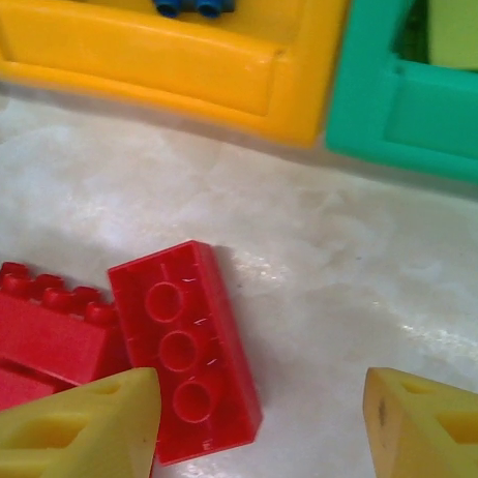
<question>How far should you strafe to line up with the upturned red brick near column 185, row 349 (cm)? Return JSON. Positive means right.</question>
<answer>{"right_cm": -2.4}</answer>
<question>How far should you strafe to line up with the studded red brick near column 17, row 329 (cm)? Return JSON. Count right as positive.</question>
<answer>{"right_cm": -7.7}</answer>
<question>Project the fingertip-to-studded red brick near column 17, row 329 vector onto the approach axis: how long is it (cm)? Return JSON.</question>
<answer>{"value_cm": 3.3}</answer>
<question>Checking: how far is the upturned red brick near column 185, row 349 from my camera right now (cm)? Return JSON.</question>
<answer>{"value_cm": 12.7}</answer>
